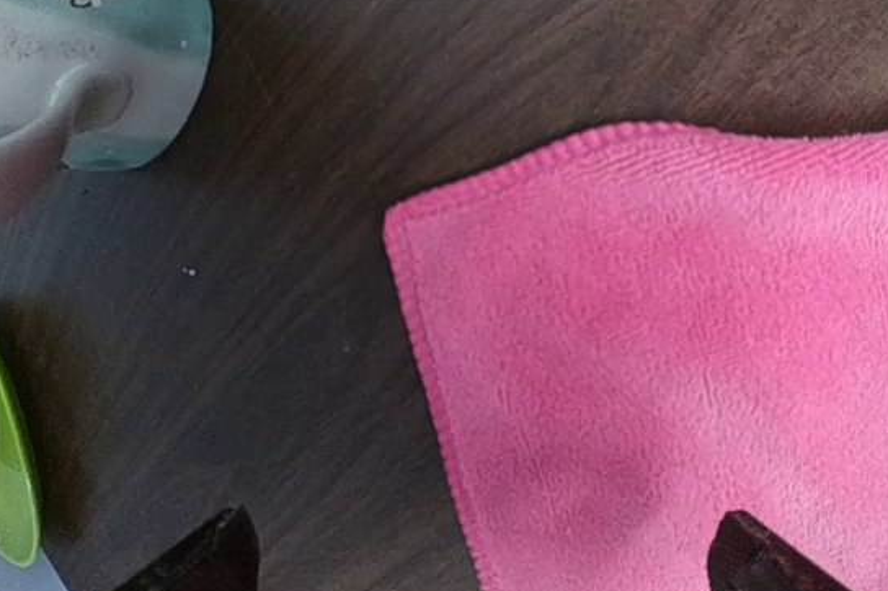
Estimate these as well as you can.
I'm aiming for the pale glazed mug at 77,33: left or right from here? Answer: left
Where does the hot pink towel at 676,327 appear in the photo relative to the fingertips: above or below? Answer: above
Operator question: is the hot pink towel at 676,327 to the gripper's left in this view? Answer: no
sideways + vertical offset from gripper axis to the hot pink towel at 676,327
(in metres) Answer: right 0.041 metres, up 0.029 metres
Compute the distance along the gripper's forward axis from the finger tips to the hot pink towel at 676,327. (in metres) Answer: 0.033 metres
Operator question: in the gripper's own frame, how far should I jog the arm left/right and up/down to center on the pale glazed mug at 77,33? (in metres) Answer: left 0.098 metres, up 0.096 metres
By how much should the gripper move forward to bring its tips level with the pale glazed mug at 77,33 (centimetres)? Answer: 5.1 centimetres
